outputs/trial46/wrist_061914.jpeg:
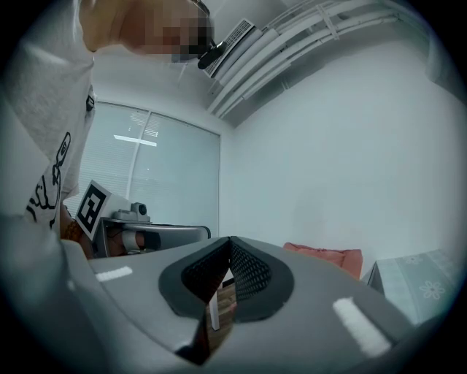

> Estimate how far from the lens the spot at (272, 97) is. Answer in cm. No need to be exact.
132
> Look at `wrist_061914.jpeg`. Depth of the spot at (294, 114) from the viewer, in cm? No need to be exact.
105
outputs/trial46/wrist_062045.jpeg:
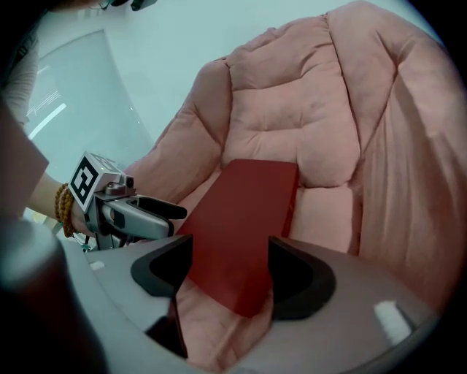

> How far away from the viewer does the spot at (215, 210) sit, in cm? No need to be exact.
20
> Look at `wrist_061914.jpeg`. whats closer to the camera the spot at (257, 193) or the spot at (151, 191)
spot at (151, 191)
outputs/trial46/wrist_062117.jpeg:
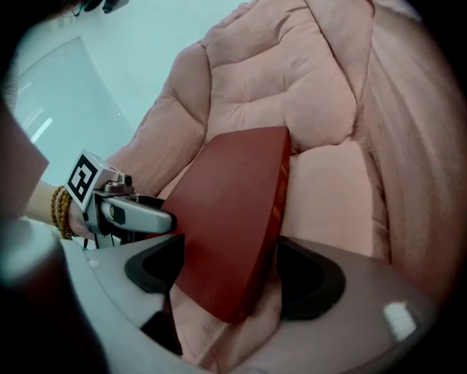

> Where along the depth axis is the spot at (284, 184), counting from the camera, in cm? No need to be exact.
12
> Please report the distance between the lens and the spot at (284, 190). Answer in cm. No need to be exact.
12
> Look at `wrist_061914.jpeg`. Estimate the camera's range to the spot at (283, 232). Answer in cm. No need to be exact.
104
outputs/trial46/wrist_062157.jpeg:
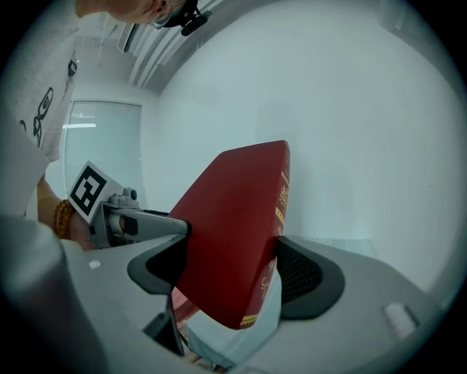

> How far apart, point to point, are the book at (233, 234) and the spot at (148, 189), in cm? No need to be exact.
187
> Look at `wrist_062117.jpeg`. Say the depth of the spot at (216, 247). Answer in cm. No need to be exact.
9
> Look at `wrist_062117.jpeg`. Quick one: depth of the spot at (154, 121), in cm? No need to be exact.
25
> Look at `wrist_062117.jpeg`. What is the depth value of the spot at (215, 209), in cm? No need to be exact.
12
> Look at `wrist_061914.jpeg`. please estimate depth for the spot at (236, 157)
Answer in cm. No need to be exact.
182
